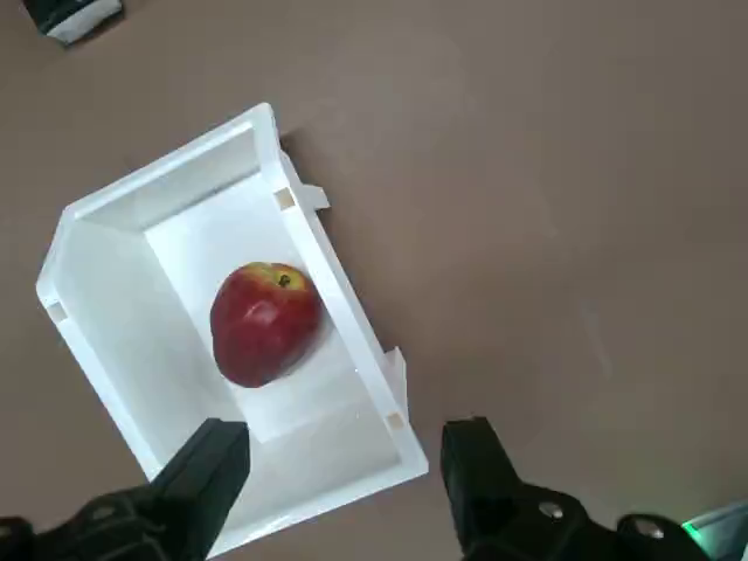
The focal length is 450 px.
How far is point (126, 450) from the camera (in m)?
0.380
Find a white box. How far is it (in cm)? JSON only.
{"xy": [144, 250], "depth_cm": 33.7}
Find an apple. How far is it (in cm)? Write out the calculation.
Pixel: (265, 312)
Edge pixels: (223, 284), (298, 359)
Size in the image = √((298 - 223)² + (359 - 284)²) = 106 px
Actual size ≈ 7.1 cm
Distance from the camera = focal length · actual size / size in the image = 450 · 7.1 / 106 = 30.1 cm
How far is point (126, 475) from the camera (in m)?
0.385
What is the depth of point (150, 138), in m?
0.336
